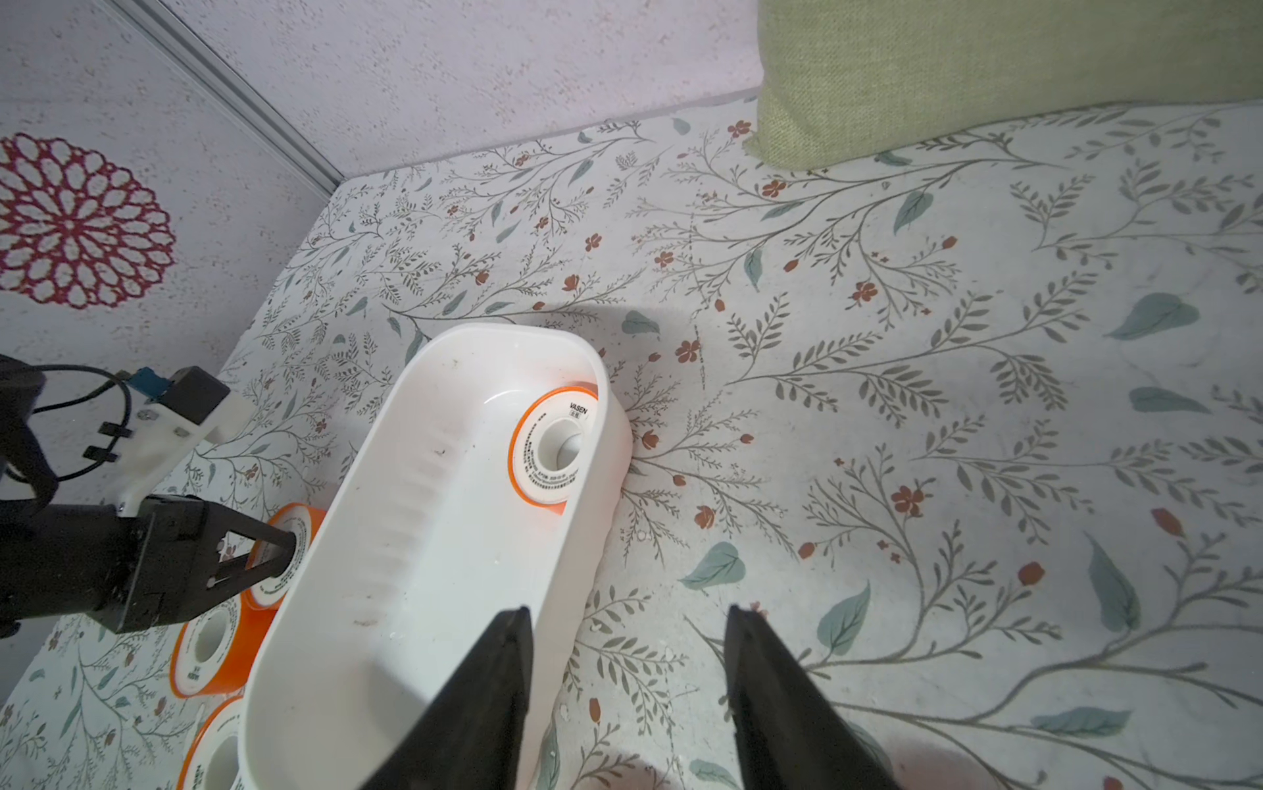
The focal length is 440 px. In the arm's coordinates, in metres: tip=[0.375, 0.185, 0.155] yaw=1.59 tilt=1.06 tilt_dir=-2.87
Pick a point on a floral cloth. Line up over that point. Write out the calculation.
Floral cloth: pixel (931, 352)
Where the gripper would land: (750, 658)
Offset right in the image: about 0.112 m
Offset up in the image: about 0.130 m
Image right, in the arm's axes = (cos(yaw), sin(yaw)) = (cos(1.59), sin(1.59)) = (-0.019, 1.000)
Image up, in the arm's axes = (-sin(yaw), cos(yaw)) = (-1.000, -0.019)
Move = offset right * image right + offset up * image up = 0.112 * (-0.019, 1.000) + 0.130 * (-1.000, -0.019) = (-0.132, 0.110) m
New position = tip + move = (0.375, 0.185) + (-0.132, 0.110) = (0.243, 0.295) m
Distance to move = sqrt((-0.132)^2 + 0.110^2) = 0.172 m
Already lined up (within 0.02 m)? 0.172 >= 0.02, so no
